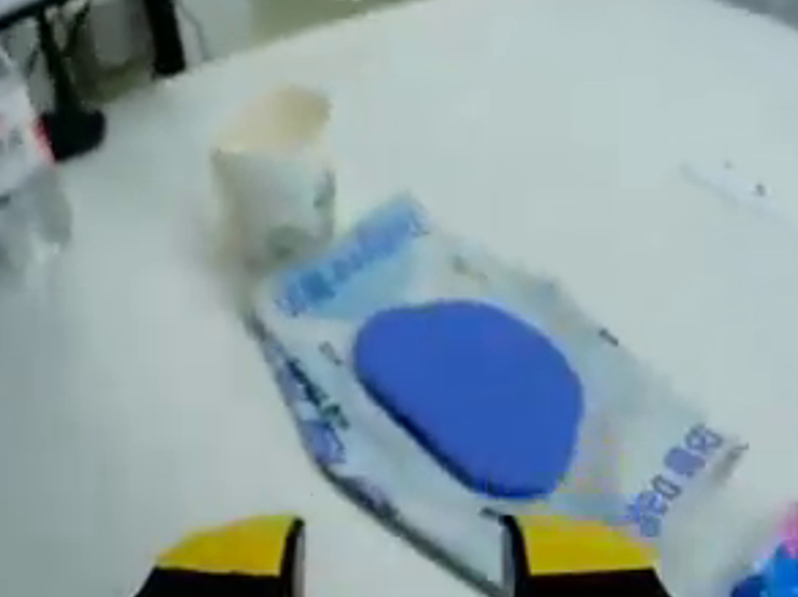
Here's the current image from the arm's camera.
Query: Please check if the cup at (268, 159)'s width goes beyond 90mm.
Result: no
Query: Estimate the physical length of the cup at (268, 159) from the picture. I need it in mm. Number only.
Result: 88
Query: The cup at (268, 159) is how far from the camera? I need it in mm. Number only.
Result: 248
